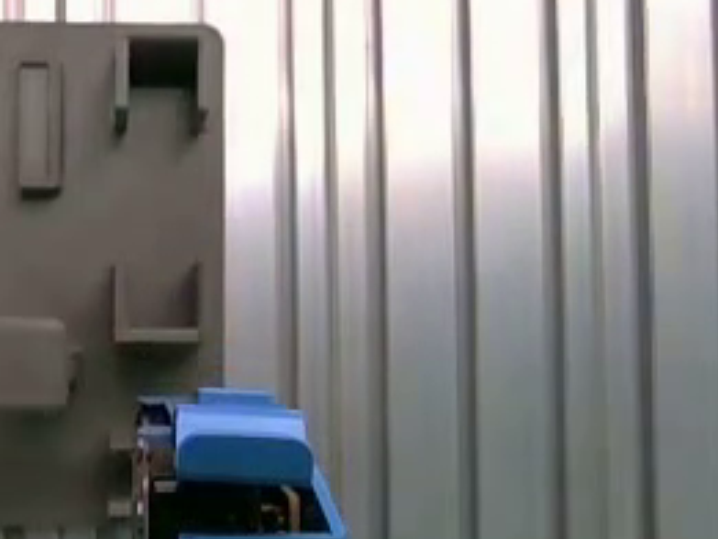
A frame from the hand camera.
pixel (579,72) depth value = 51.7 cm
pixel (353,144) camera distance = 49.2 cm
pixel (488,92) depth from viewpoint = 50.8 cm
pixel (353,144) distance from pixel (579,72) = 10.8 cm
range to pixel (680,103) = 52.6 cm
distance camera to pixel (199,50) = 45.2 cm
range to pixel (309,204) = 48.6 cm
pixel (422,246) depth value = 49.6 cm
